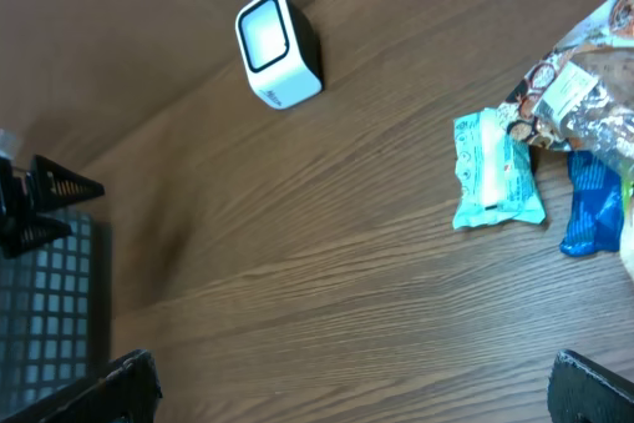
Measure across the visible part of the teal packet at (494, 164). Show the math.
Actual size ≈ 10.7 cm
Edge pixels: (490, 108), (499, 223)
Size in pixels = √((499 - 490)² + (223 - 108)²) = 115 px
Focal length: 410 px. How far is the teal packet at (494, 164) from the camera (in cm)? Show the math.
Depth = focal length × actual size / size in pixels = 410 × 10.7 / 115 = 38.1 cm
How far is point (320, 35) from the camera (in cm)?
57.8
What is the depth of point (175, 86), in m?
0.739
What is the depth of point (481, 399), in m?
0.360
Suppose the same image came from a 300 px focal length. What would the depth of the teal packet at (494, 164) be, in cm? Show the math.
Depth = focal length × actual size / size in pixels = 300 × 10.7 / 115 = 27.9 cm
